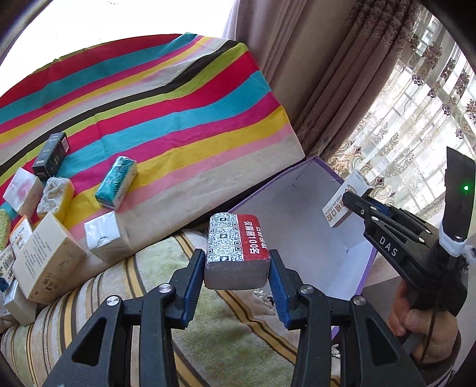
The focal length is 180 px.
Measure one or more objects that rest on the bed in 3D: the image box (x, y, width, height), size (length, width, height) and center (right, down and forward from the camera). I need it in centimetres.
teal box: [95, 156, 42, 54]; [7.0, 3.7, 2.9]; [-15.7, -1.3, 20.5] cm

